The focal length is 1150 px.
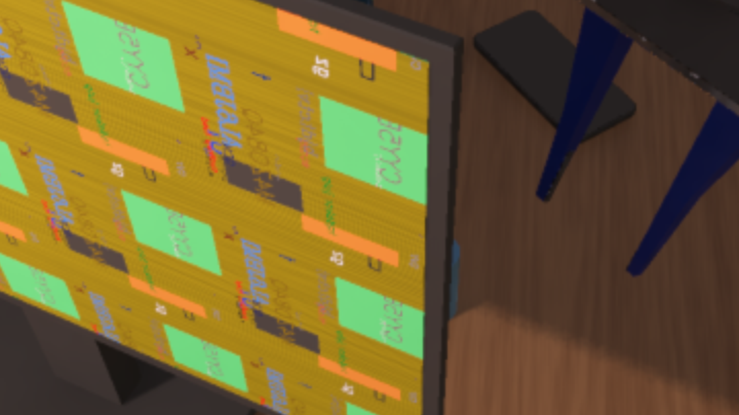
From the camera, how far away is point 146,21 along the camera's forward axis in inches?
17.85

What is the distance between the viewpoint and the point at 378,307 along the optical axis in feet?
1.721

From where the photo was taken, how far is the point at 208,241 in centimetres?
55.5

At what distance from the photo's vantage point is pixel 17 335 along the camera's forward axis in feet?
2.760

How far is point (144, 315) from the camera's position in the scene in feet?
2.134
